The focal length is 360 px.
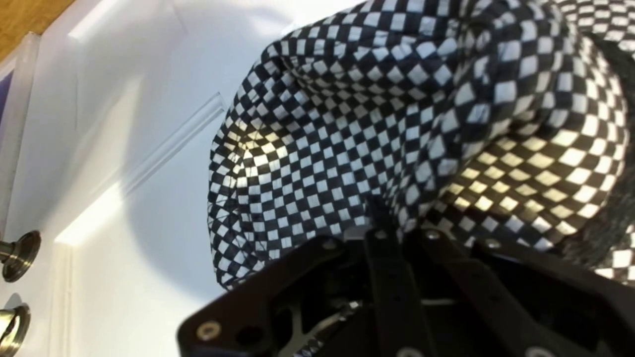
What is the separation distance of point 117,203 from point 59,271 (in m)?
0.102

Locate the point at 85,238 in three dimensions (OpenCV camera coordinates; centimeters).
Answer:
(-29.5, 7.4, 46.0)

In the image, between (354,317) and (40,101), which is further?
(40,101)

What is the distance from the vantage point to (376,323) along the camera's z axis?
0.078 metres

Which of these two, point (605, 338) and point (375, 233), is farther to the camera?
point (375, 233)

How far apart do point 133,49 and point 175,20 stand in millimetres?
109

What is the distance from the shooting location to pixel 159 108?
0.505 metres

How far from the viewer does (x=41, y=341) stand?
15.19 inches

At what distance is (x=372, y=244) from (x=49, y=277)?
47.1 centimetres

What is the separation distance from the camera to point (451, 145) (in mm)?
116

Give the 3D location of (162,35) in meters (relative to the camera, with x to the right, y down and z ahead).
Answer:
(-0.276, -0.255, 0.641)

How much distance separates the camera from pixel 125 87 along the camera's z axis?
1.993 ft

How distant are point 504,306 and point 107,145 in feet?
1.886

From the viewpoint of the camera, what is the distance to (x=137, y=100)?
557 mm

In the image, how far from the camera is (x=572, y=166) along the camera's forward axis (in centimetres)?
13.3

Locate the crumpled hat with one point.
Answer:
[317, 183]

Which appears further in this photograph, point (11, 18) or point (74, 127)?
point (11, 18)

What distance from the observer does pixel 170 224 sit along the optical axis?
38.8cm
